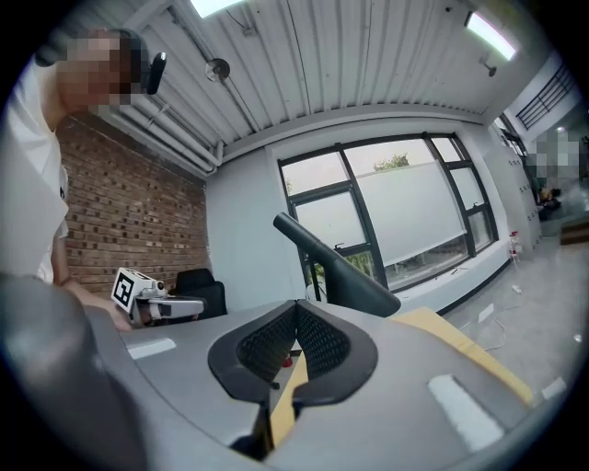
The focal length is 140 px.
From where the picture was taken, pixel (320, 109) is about five feet away.
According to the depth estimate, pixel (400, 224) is five feet from the camera.
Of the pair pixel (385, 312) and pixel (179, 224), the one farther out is pixel (179, 224).
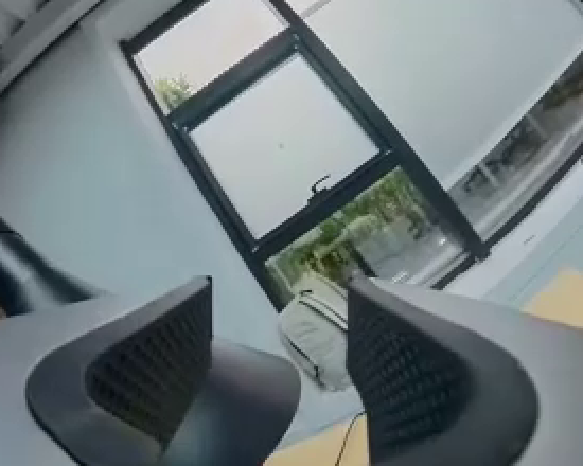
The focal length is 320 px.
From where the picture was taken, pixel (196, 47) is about five feet away.
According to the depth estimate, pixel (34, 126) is five feet from the camera.
